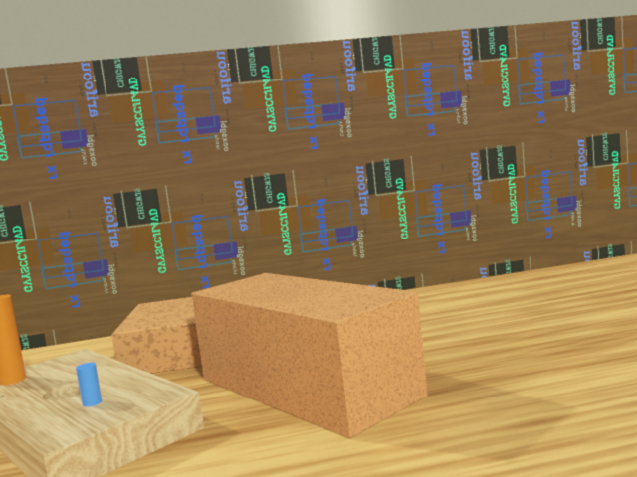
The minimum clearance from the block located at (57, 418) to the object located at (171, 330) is 9 mm.
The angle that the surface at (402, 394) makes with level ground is 90 deg.
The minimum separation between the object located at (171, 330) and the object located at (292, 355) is 19 mm.
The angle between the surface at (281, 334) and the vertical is 0 deg.
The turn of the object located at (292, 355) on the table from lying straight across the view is 48 deg.
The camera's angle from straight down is 82 deg.
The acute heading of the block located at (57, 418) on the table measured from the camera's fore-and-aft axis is 43 deg.
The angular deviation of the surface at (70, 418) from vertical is 90 deg.
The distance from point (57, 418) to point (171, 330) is 117 mm.
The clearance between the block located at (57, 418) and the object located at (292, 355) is 37 mm.
